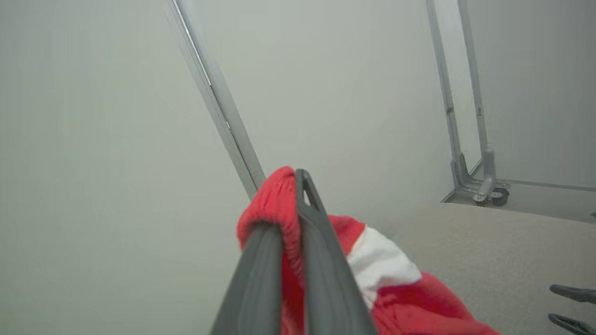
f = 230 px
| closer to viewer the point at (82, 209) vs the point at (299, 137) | the point at (82, 209) |
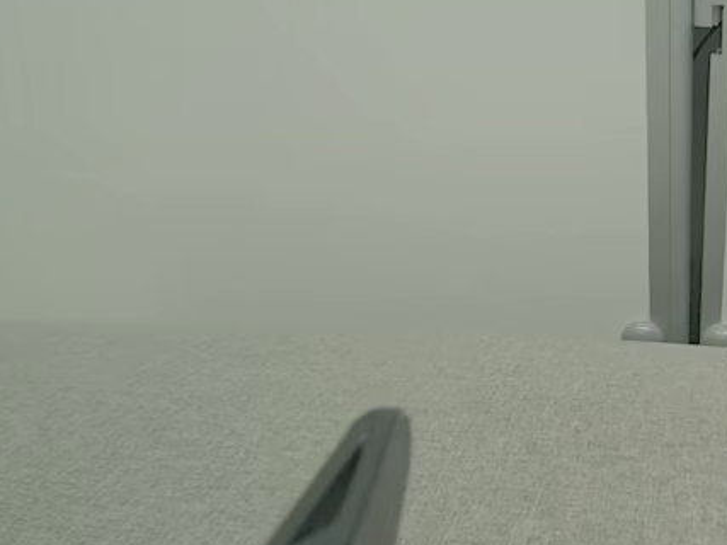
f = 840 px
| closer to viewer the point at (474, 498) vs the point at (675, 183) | the point at (474, 498) |
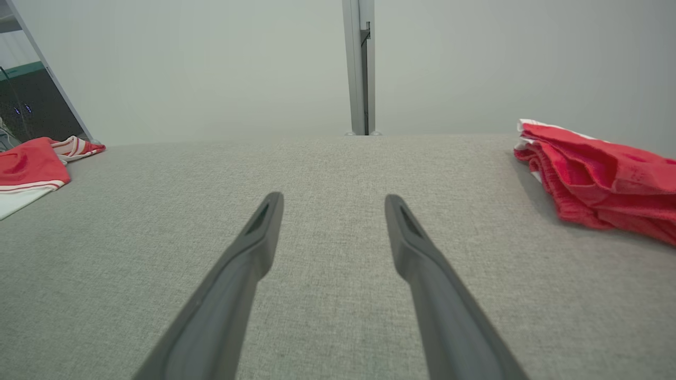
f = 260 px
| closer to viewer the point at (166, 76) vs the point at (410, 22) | the point at (410, 22) |
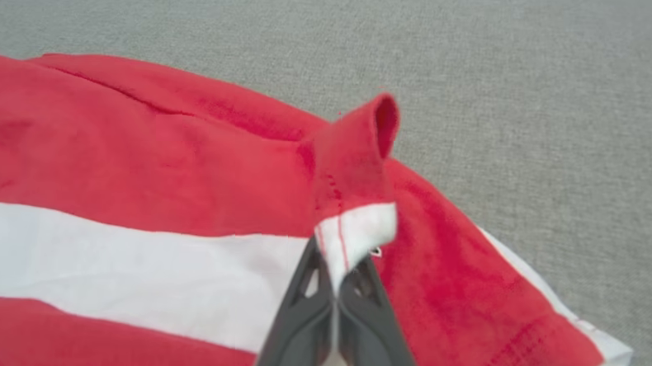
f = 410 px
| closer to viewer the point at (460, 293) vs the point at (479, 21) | the point at (460, 293) |
